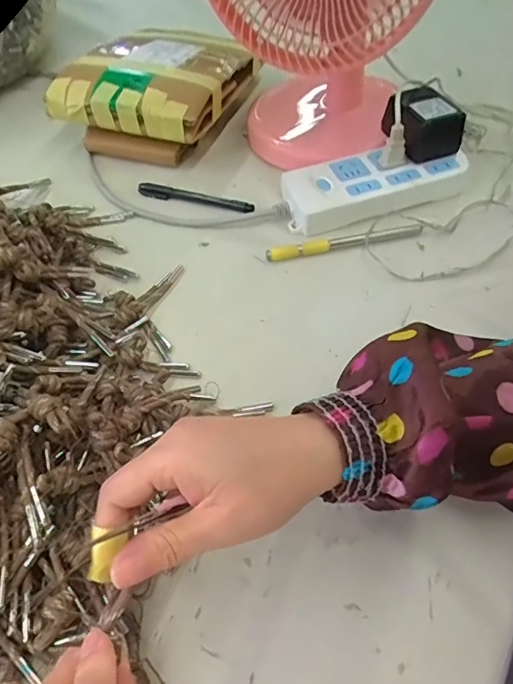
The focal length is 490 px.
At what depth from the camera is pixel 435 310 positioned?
1.369 feet

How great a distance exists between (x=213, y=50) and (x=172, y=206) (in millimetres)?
248

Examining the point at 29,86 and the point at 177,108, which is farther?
the point at 29,86

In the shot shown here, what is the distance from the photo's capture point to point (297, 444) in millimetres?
235

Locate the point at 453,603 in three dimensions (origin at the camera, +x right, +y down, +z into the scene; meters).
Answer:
(0.114, 0.151, 0.282)

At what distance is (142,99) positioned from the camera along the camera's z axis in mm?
528

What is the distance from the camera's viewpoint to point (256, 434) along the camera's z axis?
0.754ft

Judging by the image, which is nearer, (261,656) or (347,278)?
(261,656)

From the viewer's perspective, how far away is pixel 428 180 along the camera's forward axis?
483 mm

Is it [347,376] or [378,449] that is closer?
[378,449]

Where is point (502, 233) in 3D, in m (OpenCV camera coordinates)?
(0.234, -0.104, 0.465)

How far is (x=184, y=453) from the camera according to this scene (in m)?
0.23

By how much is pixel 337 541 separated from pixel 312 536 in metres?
0.02

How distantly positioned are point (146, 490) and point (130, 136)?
0.45 m

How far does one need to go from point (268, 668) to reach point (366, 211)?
0.38 meters

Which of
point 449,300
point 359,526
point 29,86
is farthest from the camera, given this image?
point 29,86

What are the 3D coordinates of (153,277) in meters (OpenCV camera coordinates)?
(-0.098, -0.061, 0.462)

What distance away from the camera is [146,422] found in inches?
13.59

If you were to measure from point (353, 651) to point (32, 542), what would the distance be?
0.629 ft

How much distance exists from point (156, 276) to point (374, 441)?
29.1 centimetres

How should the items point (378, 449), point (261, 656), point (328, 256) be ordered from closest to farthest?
point (378, 449)
point (261, 656)
point (328, 256)

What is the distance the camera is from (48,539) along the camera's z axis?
28.5 centimetres

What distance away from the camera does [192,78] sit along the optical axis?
0.54 meters
